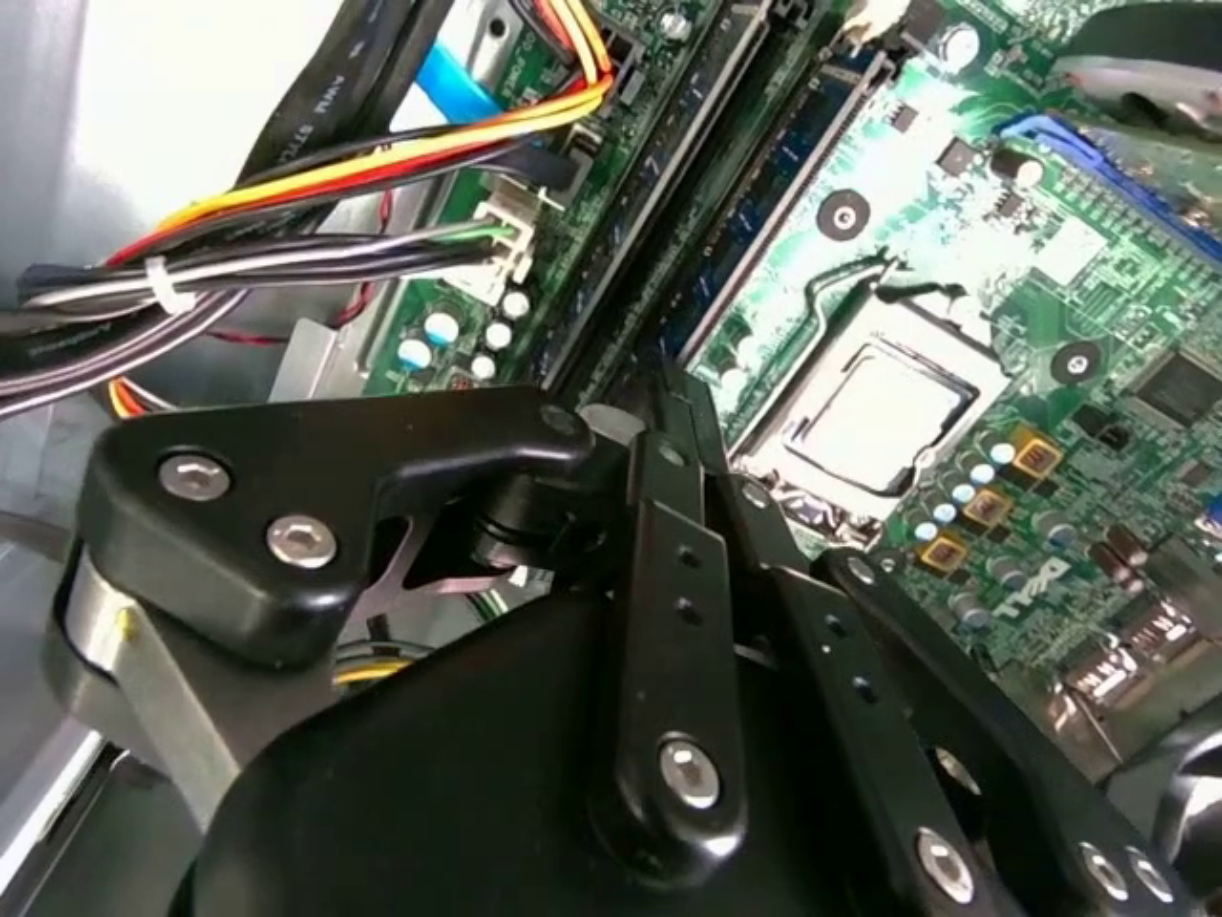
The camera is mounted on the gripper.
Prompt: Which way should a virtual pan shift the view, right or left, so that the processor socket drifts toward the edge?
Response: left

Prompt: Compared with the spot now at the image centre, does the motherboard at x=902, y=224 slip out of the picture earlier or later when the camera turns right?
Response: later

